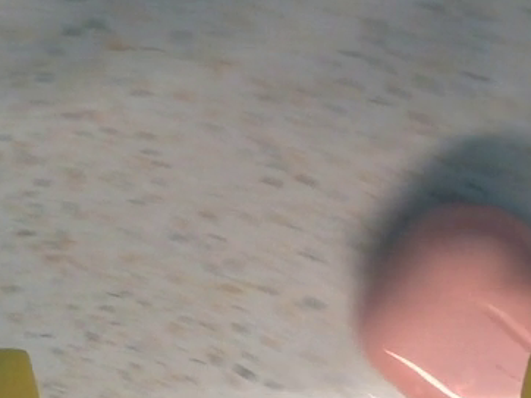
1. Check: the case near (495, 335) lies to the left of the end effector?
No.
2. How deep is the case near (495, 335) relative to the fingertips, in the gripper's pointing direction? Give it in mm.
17 mm.
